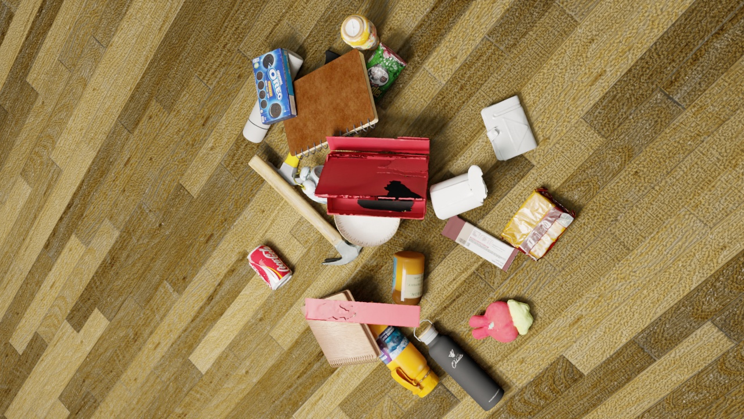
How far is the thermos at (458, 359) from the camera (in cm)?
117.1
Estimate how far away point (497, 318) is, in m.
1.107
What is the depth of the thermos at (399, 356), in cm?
120.5
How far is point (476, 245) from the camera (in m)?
1.127
